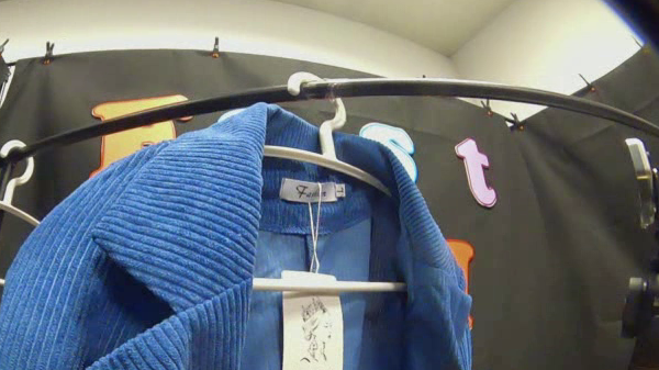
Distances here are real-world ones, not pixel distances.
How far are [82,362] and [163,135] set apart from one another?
805 mm

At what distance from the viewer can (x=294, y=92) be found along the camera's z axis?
27.0cm

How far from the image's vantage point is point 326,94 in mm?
280

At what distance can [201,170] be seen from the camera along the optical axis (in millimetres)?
142

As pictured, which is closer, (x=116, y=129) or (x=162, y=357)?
(x=162, y=357)

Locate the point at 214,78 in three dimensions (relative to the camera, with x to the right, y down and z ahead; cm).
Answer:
(-30.4, -36.8, 96.4)

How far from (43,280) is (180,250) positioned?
0.189ft

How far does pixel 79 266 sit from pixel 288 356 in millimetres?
141

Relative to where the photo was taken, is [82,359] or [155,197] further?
[155,197]

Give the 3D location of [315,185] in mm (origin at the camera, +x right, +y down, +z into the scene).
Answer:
(-9, 0, 244)

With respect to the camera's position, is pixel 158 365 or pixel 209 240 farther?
pixel 209 240

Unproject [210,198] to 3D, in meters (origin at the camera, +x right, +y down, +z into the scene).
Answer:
(-0.046, 0.005, 0.131)

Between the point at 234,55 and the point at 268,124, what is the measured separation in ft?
3.103

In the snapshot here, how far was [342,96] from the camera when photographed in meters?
0.283

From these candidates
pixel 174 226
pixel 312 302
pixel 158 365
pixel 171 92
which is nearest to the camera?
pixel 158 365

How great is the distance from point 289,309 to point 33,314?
0.148m

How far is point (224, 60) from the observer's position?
1.014 meters

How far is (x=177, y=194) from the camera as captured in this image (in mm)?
128

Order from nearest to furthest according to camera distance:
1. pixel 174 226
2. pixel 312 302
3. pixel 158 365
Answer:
pixel 158 365, pixel 174 226, pixel 312 302

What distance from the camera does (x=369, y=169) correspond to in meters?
0.274

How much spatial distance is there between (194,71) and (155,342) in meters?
1.020

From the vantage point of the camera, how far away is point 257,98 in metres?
0.280

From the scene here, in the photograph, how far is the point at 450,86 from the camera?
277 mm
